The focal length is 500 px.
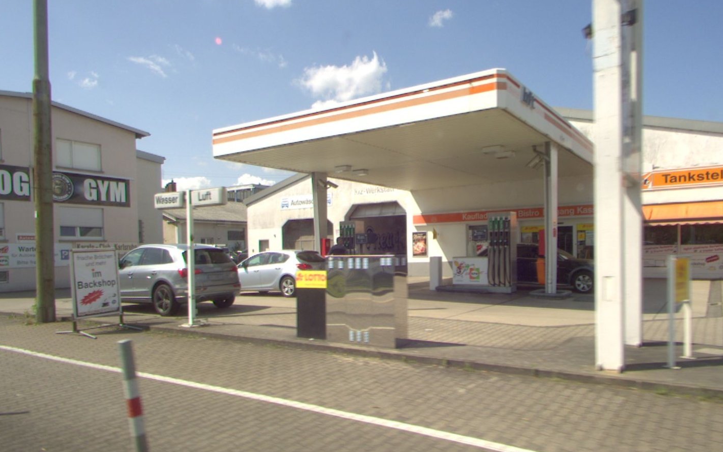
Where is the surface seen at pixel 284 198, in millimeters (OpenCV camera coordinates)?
(-4564, -1577, 30788)

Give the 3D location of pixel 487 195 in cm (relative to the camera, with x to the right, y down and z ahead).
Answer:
(586, -135, 2315)

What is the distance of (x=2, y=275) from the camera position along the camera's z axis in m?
21.9

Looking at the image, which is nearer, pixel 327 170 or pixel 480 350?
pixel 480 350

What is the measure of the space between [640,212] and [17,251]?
79.3 ft

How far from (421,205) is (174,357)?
19.2 metres

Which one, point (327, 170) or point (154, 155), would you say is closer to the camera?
point (327, 170)

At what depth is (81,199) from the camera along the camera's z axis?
80.2 feet

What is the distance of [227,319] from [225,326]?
2.00 metres

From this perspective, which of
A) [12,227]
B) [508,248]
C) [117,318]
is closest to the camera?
[117,318]

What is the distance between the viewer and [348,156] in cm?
1608

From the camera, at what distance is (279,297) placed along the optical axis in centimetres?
1586

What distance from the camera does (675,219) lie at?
678 inches

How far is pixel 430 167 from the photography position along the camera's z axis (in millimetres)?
18258

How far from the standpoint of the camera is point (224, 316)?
1154 centimetres

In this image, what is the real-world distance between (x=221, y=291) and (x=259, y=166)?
20.7 ft

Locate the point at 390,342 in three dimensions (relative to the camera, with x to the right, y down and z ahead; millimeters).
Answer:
(462, 1733, 7689)

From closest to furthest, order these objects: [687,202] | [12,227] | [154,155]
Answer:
[687,202]
[12,227]
[154,155]

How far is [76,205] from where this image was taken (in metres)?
24.3

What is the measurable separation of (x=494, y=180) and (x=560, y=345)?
1613 centimetres

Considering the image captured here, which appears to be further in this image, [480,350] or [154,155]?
[154,155]

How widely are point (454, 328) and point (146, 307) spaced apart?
29.7 ft

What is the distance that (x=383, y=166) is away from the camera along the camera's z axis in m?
17.8
